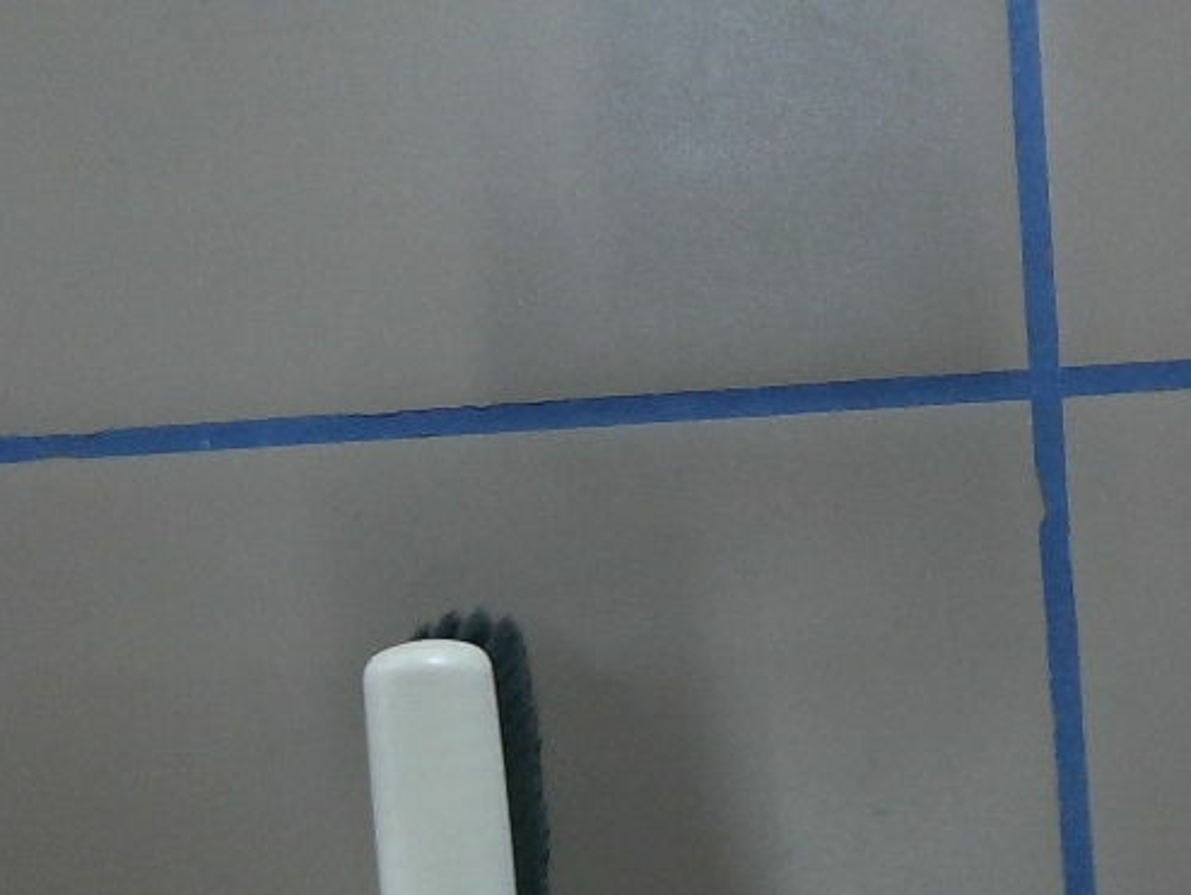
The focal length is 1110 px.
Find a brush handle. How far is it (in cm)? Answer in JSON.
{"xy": [432, 717], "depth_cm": 33.1}
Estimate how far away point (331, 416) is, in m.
0.389
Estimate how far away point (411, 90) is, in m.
0.391
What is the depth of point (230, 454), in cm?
39.2
